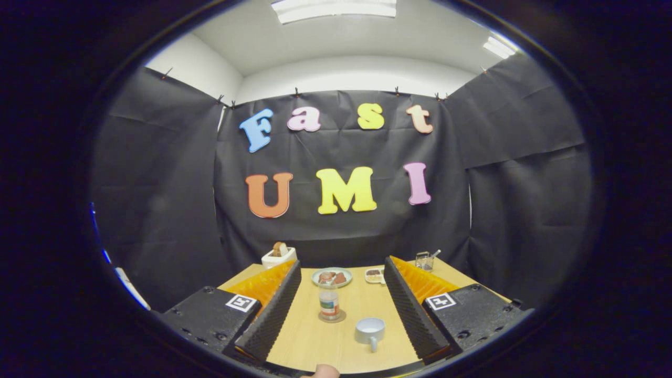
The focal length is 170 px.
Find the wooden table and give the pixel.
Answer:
(307, 336)

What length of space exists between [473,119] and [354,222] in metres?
1.241

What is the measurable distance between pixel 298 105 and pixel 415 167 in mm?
986

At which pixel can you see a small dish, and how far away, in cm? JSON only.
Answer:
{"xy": [375, 275], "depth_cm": 74.8}

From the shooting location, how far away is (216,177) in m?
0.977

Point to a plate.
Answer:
(332,276)

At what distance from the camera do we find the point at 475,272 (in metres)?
0.866

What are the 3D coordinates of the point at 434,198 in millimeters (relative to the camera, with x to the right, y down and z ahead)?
(636, 19, 1042)

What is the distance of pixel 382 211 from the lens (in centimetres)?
100.9

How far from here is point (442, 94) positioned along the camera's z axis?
114.2cm

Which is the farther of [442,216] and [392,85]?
[392,85]

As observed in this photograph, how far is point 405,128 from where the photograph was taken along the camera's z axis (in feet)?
3.554

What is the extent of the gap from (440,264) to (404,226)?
1.191 feet

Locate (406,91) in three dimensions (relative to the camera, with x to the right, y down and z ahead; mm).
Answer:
(568, -1038, 1155)

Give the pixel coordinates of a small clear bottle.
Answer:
[329, 300]

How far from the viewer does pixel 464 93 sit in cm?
83.9

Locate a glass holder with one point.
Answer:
(424, 260)

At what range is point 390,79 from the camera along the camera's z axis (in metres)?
1.187

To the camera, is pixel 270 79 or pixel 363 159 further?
pixel 270 79

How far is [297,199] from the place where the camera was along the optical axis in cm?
101.3

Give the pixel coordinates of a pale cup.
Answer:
(370, 332)

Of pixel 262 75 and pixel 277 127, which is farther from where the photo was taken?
pixel 262 75

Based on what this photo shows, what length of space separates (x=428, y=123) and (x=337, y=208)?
100.4 centimetres
